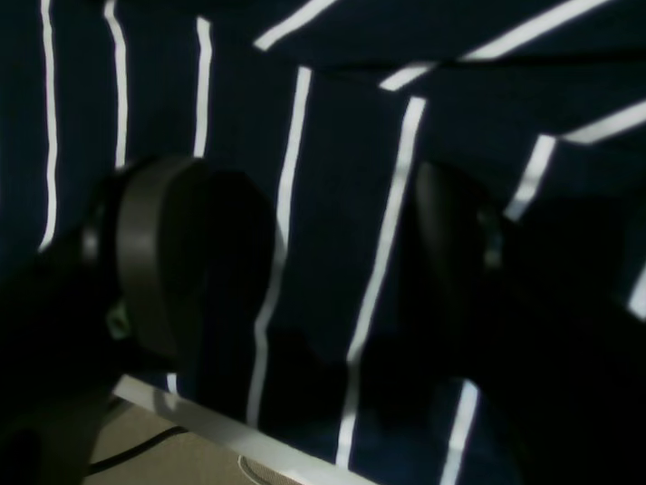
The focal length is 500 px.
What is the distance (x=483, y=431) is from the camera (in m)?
0.108

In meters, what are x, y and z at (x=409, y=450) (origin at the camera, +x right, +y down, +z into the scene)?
(0.020, 0.048, 0.116)

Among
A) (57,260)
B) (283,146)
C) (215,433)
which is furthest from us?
(215,433)

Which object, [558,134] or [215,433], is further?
[215,433]

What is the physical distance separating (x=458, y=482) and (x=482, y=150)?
74 mm

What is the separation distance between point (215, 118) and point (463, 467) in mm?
96

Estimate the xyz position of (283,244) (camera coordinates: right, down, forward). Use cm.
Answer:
(-0.9, 0.0, 11.3)

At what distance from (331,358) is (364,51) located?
68 mm

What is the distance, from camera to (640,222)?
8.8cm

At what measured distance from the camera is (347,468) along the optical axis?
0.123 m

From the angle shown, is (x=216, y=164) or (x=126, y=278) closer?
(x=126, y=278)

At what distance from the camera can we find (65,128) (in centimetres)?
13.2

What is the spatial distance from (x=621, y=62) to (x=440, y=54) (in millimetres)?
30

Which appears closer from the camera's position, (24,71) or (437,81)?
(437,81)

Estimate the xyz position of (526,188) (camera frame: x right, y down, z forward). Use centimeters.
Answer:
(3.8, -1.0, 9.3)

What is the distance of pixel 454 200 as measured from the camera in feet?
0.290

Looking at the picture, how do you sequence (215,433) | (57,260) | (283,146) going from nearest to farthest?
(57,260), (283,146), (215,433)

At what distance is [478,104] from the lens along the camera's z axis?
93 millimetres

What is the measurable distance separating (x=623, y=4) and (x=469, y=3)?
2.4 cm

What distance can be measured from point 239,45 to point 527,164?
6.4cm

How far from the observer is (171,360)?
91mm

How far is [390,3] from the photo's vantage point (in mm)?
93

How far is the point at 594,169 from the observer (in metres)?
0.089
